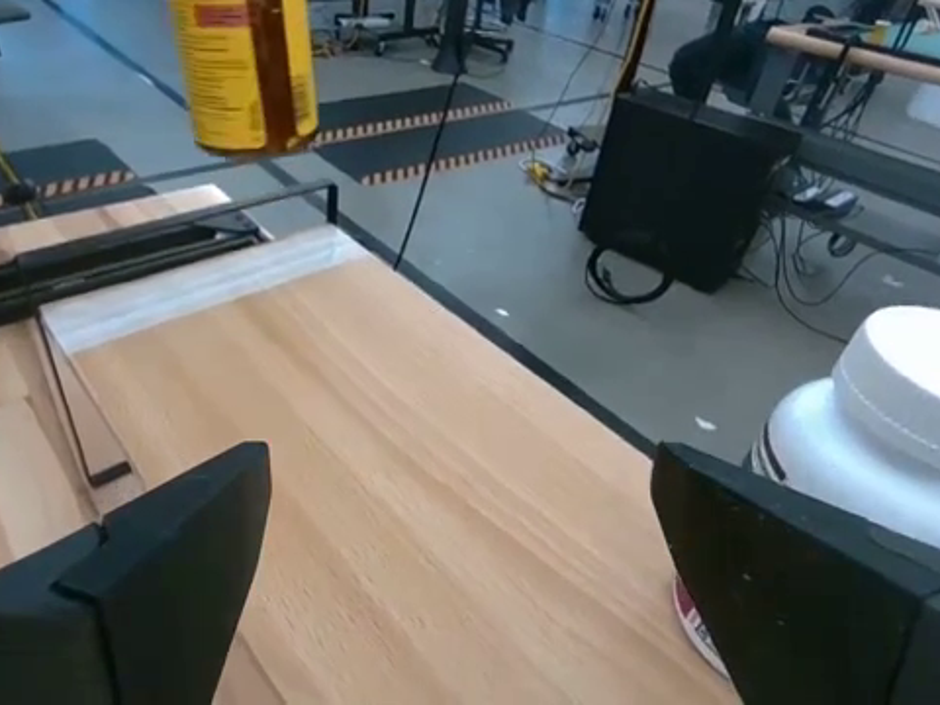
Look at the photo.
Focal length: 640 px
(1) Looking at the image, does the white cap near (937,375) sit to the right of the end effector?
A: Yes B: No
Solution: A
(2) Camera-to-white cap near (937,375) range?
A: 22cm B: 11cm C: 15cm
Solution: C
